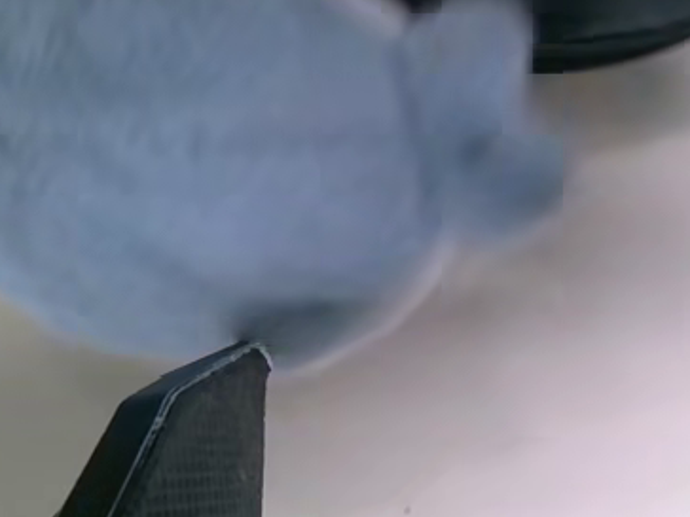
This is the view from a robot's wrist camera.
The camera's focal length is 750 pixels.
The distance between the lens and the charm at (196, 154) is 4 inches.
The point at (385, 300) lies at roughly 4 inches from the camera.
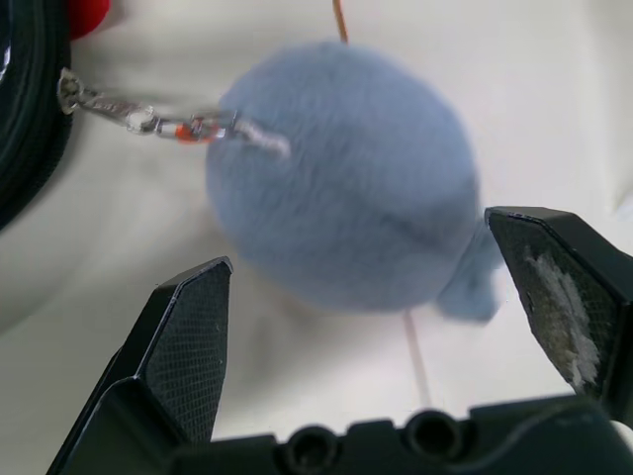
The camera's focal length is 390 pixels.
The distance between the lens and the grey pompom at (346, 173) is 4 inches.
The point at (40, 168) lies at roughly 4 inches from the camera.
